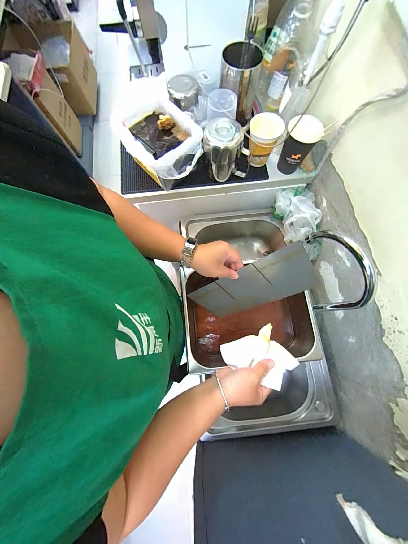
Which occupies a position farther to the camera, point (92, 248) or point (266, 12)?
point (266, 12)

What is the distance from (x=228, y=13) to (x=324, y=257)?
71.9cm

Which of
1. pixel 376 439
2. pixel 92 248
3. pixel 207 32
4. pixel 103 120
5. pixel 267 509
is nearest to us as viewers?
pixel 92 248

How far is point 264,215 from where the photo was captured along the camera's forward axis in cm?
70.0

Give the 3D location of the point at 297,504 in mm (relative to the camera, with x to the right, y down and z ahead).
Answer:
(184, 454, 385)

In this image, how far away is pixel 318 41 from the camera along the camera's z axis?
0.40 metres

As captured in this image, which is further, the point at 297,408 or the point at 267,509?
the point at 297,408

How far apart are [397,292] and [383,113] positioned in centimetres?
35.9

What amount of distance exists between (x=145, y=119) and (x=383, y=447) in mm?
1047

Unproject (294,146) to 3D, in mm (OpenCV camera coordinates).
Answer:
(240, -333, 522)

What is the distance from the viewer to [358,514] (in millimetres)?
245

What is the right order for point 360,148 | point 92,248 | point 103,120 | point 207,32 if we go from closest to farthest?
1. point 92,248
2. point 360,148
3. point 207,32
4. point 103,120

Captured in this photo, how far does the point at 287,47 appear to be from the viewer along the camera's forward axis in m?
0.55

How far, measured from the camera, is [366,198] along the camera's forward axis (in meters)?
0.45

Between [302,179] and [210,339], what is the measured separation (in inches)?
22.36

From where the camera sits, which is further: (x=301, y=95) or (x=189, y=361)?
(x=301, y=95)

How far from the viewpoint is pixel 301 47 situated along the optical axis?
0.55m

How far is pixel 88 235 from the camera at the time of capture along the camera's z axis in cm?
19.9

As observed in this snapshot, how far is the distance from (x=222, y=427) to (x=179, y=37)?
1.19 meters

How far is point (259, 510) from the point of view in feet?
1.23

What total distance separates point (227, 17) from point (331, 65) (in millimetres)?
325

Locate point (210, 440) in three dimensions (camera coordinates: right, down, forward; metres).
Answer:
(0.018, 0.458, 0.536)

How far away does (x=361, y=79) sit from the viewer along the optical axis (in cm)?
47.7
